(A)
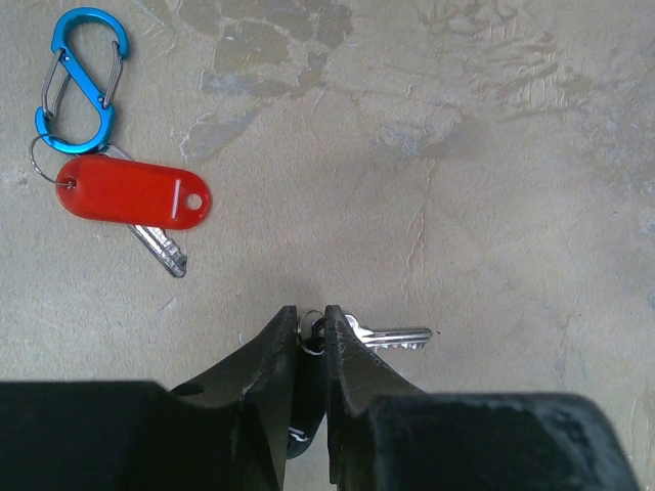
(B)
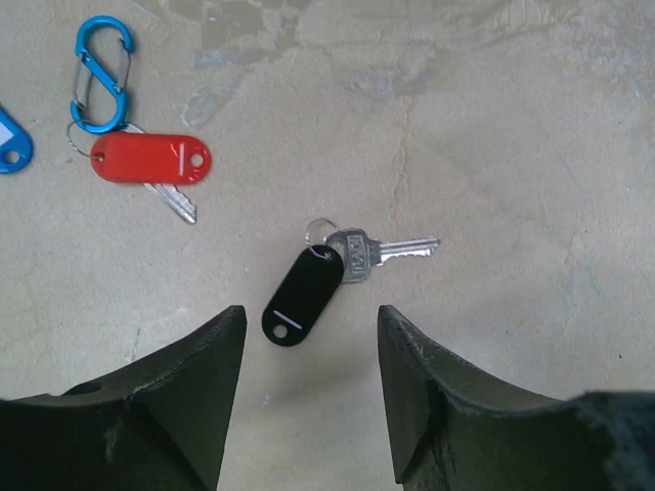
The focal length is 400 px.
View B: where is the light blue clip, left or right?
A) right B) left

B) left

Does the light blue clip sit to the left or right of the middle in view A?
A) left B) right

A) left

